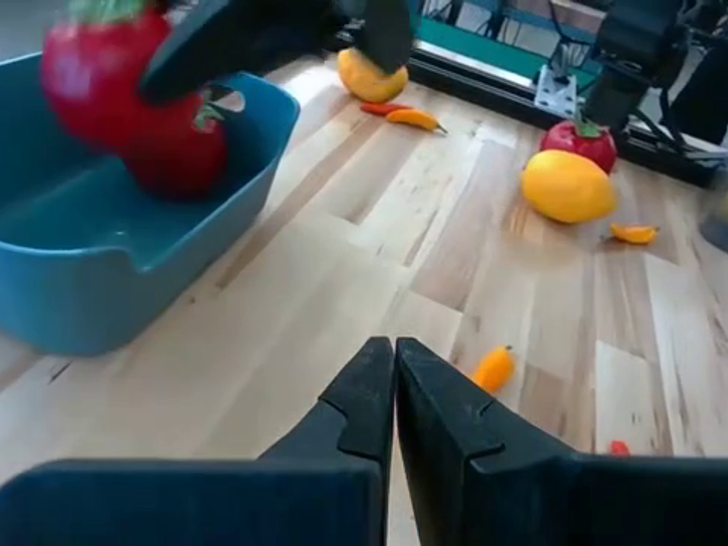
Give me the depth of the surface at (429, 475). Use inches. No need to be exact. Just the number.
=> 3
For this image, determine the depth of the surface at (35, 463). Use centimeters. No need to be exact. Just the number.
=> 19
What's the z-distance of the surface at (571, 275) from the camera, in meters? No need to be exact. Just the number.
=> 0.38
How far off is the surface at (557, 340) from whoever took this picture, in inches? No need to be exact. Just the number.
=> 13
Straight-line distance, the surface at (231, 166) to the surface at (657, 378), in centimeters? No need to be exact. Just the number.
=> 32
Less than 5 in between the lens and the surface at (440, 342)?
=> no
